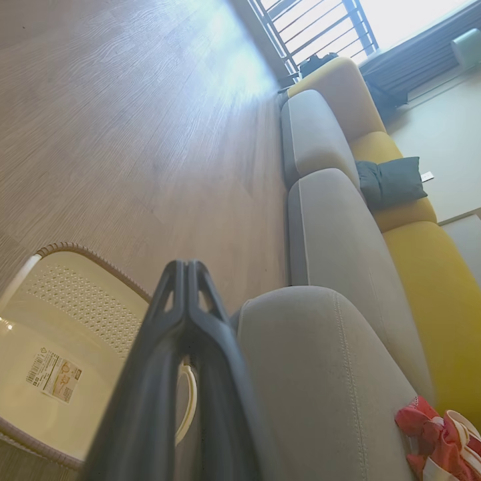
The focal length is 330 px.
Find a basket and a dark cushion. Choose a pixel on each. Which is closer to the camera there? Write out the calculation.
Basket: at (44, 351), depth: about 49.6 cm
Dark cushion: at (391, 182), depth: about 197.0 cm
Depths: 49.6 < 197.0
Answer: basket
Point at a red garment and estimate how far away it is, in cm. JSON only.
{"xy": [453, 455], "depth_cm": 47.9}
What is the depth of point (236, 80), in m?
2.03
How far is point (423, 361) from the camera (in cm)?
117.9
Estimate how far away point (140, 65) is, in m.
1.14
